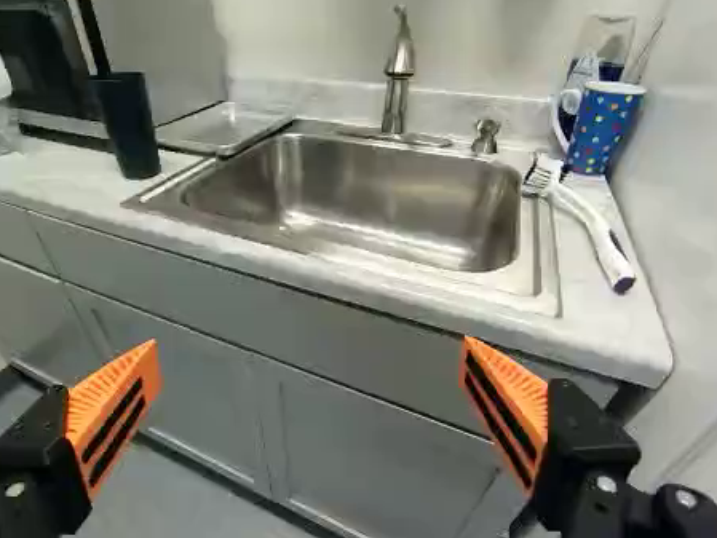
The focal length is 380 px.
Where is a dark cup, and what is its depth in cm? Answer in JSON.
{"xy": [128, 128], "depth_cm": 61.8}
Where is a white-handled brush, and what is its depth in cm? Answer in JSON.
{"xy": [594, 225], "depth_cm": 49.1}
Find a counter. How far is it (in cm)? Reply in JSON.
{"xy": [45, 189], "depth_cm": 65.6}
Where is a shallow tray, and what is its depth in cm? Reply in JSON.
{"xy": [230, 125], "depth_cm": 90.6}
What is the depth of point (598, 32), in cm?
64.7
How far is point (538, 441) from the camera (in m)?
0.119
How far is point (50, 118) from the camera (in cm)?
80.6
